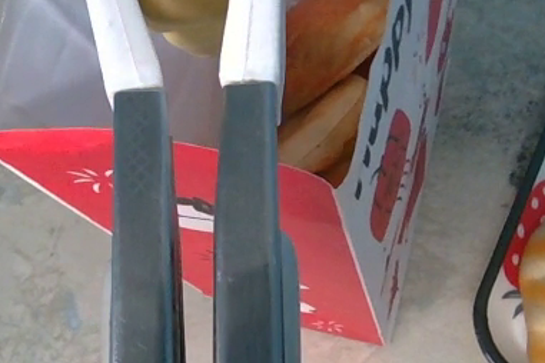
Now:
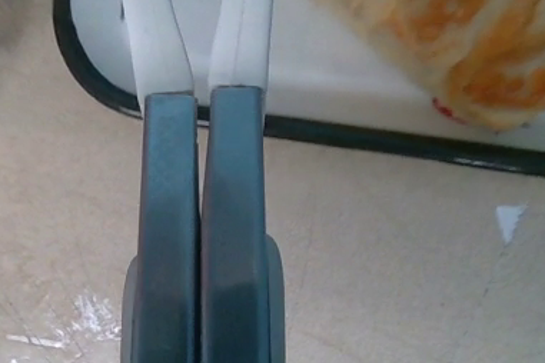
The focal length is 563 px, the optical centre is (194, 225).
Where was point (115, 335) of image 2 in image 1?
out of view
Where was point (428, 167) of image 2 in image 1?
out of view
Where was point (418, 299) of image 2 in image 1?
out of view
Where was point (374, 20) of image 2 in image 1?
out of view
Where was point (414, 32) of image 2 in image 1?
out of view
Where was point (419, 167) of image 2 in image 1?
out of view
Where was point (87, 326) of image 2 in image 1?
out of view
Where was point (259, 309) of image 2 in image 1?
on the gripper
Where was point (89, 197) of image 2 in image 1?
out of view
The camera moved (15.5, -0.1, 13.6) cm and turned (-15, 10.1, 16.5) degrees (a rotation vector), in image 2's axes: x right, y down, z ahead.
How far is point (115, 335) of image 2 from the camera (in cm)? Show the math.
Same point in image 1: out of view, so can't triangulate
Depth ≈ 23.3 cm
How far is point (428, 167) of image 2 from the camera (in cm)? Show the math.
Same point in image 1: out of view, so can't triangulate
Depth ≈ 20.7 cm
